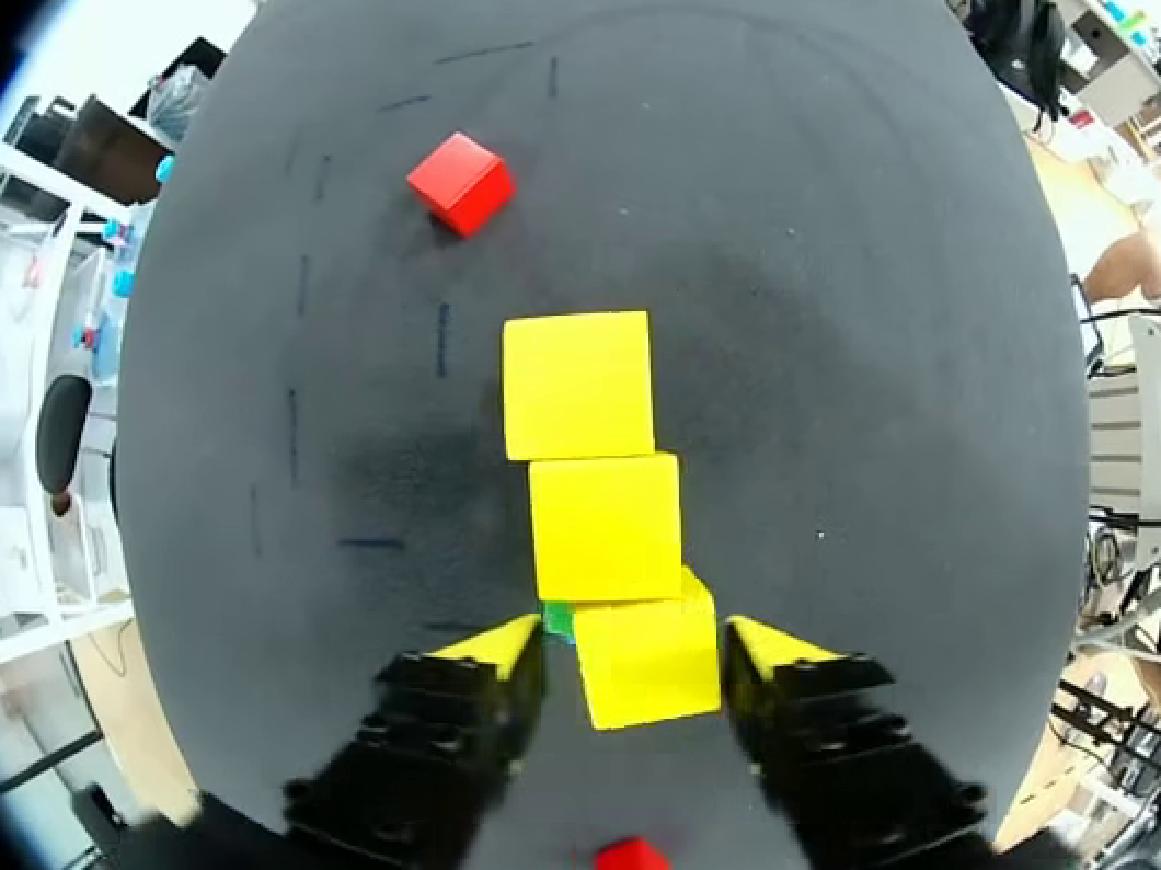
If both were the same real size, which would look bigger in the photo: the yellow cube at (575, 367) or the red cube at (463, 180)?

the yellow cube

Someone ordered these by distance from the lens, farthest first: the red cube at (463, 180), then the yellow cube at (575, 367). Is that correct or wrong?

correct

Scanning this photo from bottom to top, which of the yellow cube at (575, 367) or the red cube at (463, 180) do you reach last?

the red cube

